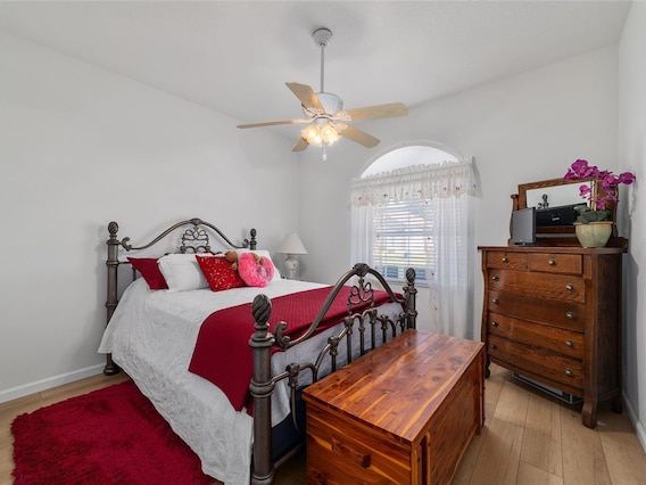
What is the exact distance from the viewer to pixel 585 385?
6.39 feet

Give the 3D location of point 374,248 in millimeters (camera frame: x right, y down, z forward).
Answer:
(617, 75, 3756)

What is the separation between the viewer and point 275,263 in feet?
14.2

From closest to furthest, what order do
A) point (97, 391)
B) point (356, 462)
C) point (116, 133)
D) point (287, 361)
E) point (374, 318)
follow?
point (356, 462)
point (287, 361)
point (374, 318)
point (97, 391)
point (116, 133)

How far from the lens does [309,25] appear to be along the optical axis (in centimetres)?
219

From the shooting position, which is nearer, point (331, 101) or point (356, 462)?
point (356, 462)

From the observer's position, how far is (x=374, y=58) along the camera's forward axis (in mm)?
2567

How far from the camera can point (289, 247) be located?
13.0 feet

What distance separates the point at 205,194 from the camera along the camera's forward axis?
345 cm

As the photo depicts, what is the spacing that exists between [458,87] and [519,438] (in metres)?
2.94

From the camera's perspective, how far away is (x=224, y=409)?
4.88ft

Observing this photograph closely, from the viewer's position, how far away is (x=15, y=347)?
89.8 inches

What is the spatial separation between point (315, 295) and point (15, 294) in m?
2.22

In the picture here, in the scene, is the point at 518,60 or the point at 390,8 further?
the point at 518,60

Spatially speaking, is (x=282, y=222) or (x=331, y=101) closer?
(x=331, y=101)

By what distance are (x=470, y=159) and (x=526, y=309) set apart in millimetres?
1544

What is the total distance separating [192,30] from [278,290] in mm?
2084

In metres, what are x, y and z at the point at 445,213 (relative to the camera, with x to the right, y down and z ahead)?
(1.26, -0.30, 3.23)

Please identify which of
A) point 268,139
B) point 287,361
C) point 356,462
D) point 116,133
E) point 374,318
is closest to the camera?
point 356,462

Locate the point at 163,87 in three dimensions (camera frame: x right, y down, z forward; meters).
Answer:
(-1.57, -1.52, 3.03)

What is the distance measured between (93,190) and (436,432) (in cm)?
302

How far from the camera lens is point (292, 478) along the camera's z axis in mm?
1528

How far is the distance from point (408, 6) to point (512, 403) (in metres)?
2.77
